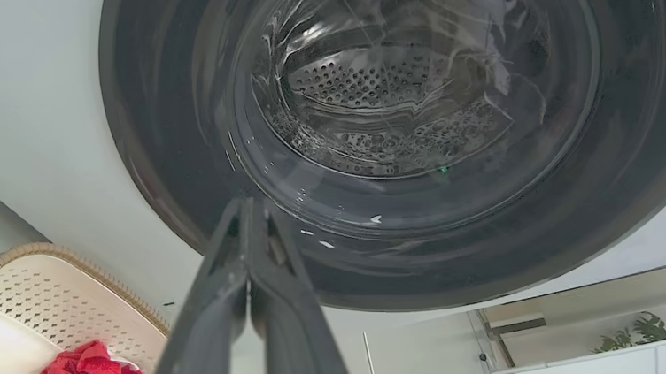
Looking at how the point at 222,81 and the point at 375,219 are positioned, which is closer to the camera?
the point at 222,81

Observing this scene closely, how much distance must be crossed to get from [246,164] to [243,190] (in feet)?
0.087

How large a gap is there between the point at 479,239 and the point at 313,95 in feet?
0.744

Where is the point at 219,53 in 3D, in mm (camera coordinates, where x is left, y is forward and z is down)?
(91, 342, -109)

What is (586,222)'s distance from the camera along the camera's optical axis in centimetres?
44.6

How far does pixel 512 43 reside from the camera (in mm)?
390

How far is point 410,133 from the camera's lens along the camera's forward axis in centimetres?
45.8

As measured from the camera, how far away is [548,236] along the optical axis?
1.514 feet

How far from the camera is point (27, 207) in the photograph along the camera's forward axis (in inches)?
17.33

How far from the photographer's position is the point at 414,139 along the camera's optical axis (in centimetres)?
46.2

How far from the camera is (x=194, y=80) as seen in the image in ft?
1.132

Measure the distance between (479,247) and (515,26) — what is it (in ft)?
0.713

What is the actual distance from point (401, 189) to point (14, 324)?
46.4cm

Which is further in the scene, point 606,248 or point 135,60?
point 606,248

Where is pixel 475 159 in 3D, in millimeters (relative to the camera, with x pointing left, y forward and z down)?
(-140, 467, -27)

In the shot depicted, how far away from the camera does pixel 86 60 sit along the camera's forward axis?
33.6 cm

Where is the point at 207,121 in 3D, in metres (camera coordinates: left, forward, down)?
(0.110, 0.373, -0.059)

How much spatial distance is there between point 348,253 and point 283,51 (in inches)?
9.04

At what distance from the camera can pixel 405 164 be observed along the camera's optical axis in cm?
48.0

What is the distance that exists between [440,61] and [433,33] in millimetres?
29
